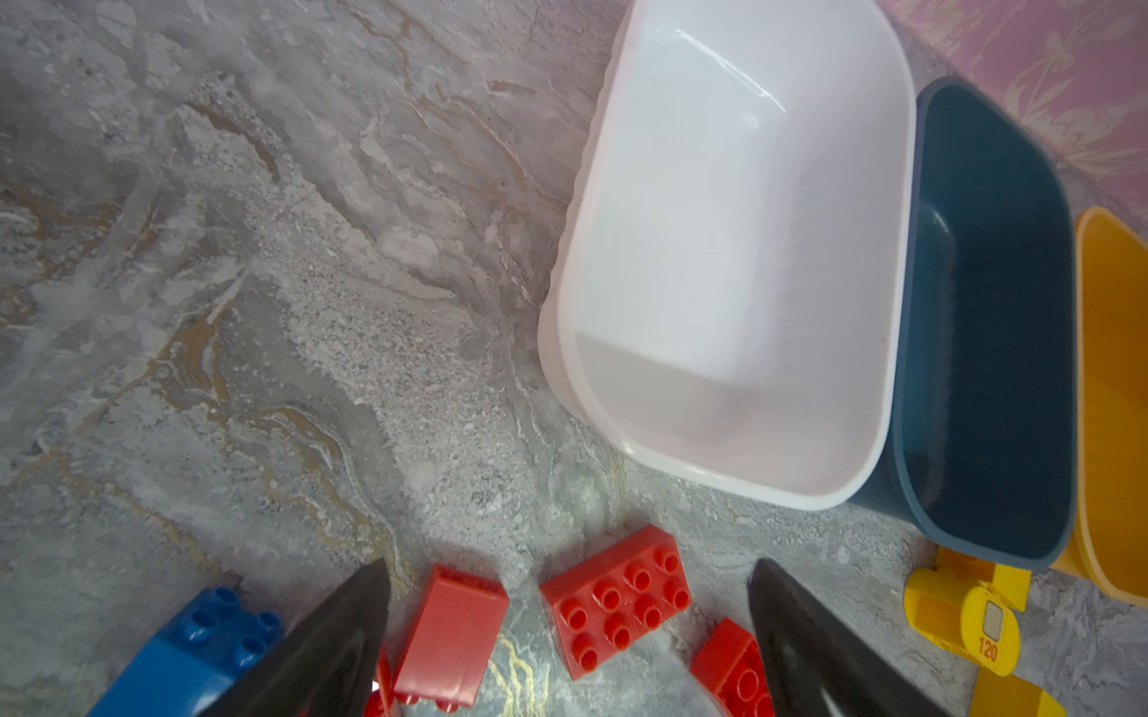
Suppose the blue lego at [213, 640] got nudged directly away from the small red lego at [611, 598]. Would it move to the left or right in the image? left
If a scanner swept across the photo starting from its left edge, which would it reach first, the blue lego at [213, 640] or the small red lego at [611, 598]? the blue lego
